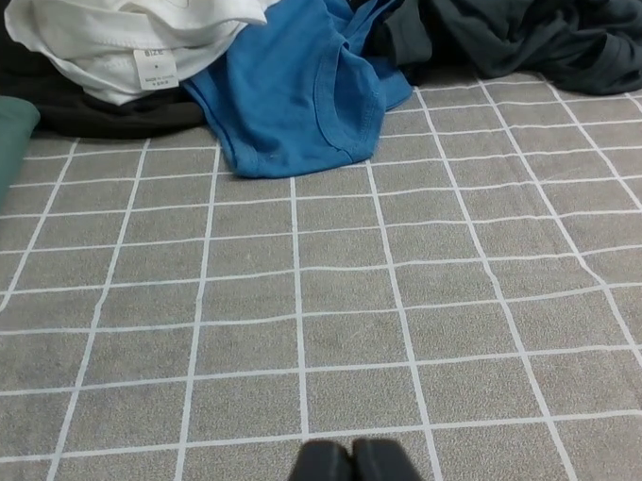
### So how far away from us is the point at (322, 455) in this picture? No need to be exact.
That's 11 cm.

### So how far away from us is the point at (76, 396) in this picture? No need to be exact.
Around 36 cm.

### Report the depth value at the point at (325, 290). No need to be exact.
The depth is 42 cm.

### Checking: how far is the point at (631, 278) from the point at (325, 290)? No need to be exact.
About 15 cm, straight-line.

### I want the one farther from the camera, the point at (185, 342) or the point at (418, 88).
The point at (418, 88) sits farther back.

